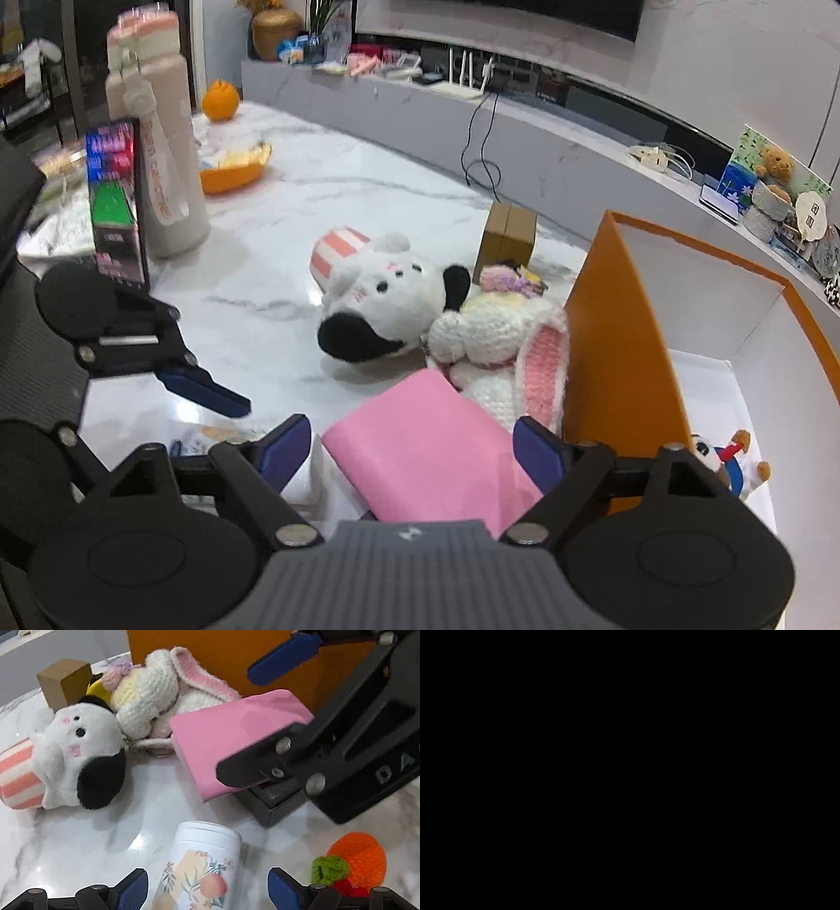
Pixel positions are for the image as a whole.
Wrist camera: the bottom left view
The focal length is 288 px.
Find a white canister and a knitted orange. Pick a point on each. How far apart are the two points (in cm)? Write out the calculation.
White canister: pixel (197, 894), depth ~ 13.6 cm
Knitted orange: pixel (359, 860), depth ~ 14.7 cm
Offset across the image ~ 9.3 cm
Depth offset = 14.7 - 13.6 = 1.1 cm
Total distance = sqrt(offset across the image**2 + depth offset**2) = sqrt(9.3**2 + 1.1**2) = 9.4 cm
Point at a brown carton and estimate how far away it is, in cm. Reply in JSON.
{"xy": [65, 681], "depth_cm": 25.5}
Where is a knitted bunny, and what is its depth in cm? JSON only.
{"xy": [155, 691], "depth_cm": 20.9}
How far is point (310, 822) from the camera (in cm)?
20.9
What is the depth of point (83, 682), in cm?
27.5
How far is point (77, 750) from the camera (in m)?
0.182
